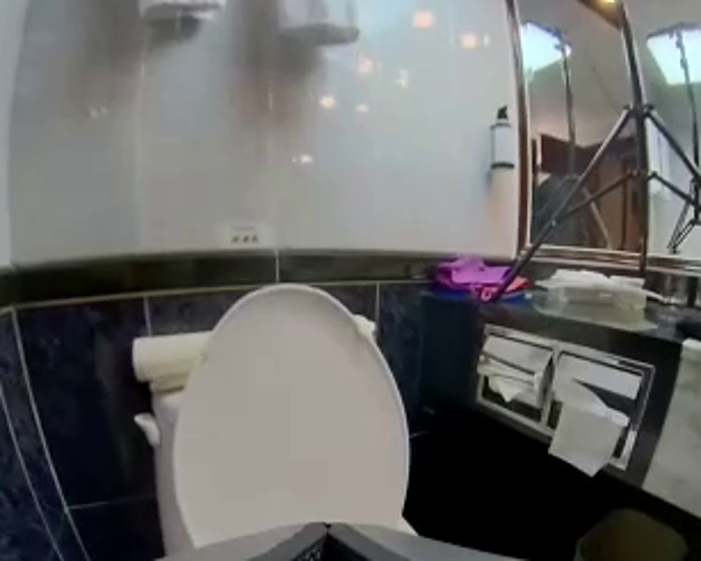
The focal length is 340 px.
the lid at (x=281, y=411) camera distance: 44 cm
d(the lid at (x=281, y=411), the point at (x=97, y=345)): 35 cm
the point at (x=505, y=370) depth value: 60 cm
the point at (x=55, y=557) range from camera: 34 cm
